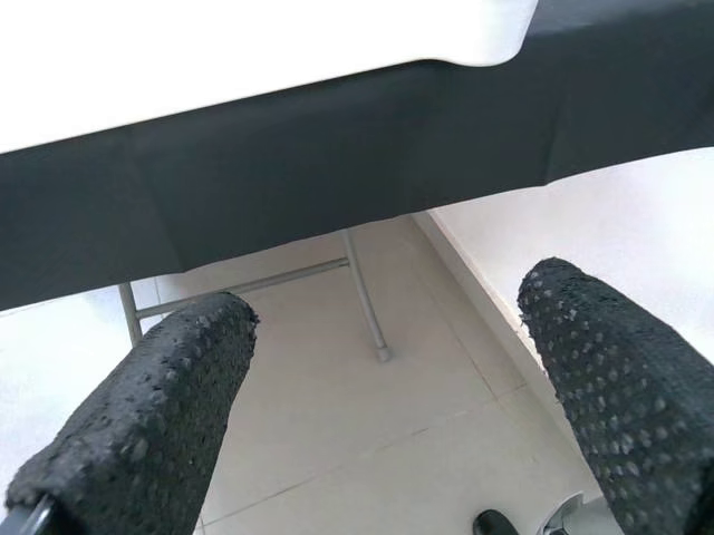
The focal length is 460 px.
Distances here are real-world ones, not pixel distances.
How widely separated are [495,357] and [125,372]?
37.65 inches

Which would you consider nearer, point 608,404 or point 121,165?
point 608,404

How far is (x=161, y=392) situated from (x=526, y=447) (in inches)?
36.26

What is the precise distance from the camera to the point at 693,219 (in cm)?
50.7

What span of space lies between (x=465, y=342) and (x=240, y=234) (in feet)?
2.324

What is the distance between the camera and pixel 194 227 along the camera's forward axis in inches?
13.53

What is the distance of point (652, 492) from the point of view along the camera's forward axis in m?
0.061

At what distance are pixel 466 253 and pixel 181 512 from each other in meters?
0.986

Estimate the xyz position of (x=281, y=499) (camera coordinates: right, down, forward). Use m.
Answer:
(-0.153, 0.430, 0.792)

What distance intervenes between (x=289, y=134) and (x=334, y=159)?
4.0cm

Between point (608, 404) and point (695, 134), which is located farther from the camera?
point (695, 134)

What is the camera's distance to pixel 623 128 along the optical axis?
14.46 inches

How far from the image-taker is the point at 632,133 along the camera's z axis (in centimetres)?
37.4

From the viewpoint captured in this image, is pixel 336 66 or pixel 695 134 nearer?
pixel 336 66

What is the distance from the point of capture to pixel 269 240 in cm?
38.0

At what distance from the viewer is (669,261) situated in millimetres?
547

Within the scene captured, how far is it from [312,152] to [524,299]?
0.239 m

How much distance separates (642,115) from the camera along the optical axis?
361mm

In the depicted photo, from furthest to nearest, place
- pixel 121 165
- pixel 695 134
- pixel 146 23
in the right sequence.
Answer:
pixel 695 134 > pixel 121 165 > pixel 146 23

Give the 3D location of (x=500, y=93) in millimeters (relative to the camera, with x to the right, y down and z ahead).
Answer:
(92, -116, 309)

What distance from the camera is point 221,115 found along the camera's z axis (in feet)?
0.887

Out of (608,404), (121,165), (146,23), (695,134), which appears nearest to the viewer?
(608,404)

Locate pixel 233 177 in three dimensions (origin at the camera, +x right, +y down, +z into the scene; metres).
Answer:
(-0.093, -0.058, 0.311)
